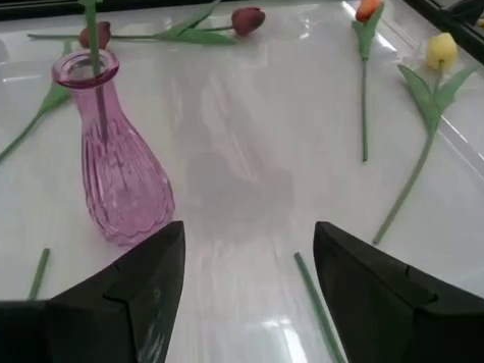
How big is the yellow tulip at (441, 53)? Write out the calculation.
True size ≈ 4.2 cm
Edges: (441, 34), (441, 66)
Size in pixels = 66 - 34 = 32 px
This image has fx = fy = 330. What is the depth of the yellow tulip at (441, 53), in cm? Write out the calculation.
Depth = focal length * true size / size in pixels = 330 * 4.2 / 32 = 43.3 cm
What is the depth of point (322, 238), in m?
0.097
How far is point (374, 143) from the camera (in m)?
0.348
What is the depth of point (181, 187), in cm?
31.1
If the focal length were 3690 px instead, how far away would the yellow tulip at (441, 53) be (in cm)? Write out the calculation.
Depth = focal length * true size / size in pixels = 3690 * 4.2 / 32 = 484.3 cm
